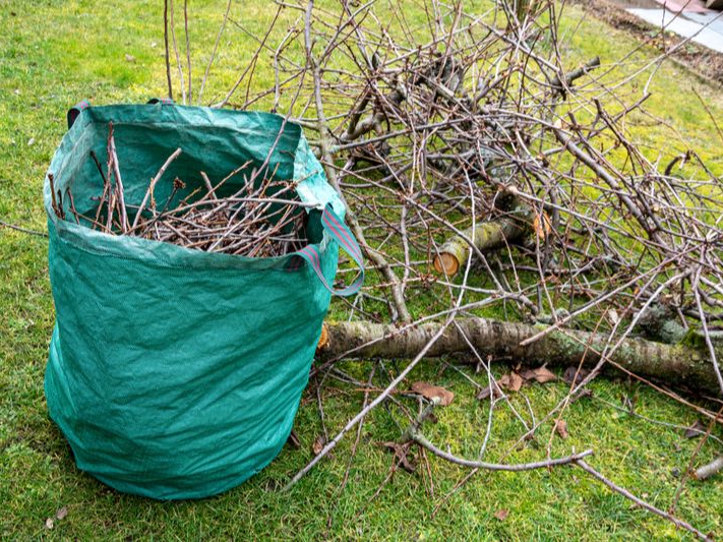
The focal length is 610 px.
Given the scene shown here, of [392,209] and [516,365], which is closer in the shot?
[516,365]

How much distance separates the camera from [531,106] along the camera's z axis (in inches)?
101

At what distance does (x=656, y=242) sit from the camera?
7.60 ft

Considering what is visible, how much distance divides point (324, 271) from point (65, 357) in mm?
744

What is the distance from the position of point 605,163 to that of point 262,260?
1.44 m

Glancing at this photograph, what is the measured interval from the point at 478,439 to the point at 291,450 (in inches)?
27.2

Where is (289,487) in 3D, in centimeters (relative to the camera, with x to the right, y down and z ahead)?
(-23, 69, 195)

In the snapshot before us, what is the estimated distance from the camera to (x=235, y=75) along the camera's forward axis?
4655 millimetres

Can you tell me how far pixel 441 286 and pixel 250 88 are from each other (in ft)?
8.07

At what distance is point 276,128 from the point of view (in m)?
2.11

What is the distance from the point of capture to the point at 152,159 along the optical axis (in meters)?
2.13

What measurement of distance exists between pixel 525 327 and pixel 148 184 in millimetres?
1580

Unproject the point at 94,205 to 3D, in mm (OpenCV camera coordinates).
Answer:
(-898, -219, 2056)

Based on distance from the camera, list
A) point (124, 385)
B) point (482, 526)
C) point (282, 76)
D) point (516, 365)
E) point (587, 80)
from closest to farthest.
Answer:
1. point (124, 385)
2. point (482, 526)
3. point (516, 365)
4. point (282, 76)
5. point (587, 80)

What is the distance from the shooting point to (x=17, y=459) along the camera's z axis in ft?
6.11

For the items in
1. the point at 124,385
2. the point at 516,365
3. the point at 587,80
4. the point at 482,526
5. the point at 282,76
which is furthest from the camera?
the point at 587,80

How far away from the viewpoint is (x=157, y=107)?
1.99 metres

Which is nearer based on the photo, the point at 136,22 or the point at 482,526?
the point at 482,526

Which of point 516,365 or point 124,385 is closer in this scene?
point 124,385

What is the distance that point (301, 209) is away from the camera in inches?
80.1

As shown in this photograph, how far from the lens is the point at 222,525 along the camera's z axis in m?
1.81

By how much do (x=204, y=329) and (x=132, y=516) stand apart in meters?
0.66

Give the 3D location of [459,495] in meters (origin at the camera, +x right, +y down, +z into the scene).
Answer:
(0.32, 0.75, 2.04)
